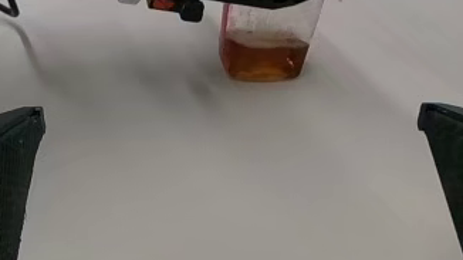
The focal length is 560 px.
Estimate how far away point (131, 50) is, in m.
0.390
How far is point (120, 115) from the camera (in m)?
0.332
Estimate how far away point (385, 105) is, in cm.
35.8
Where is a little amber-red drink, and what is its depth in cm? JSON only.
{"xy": [269, 58], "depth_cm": 37.2}
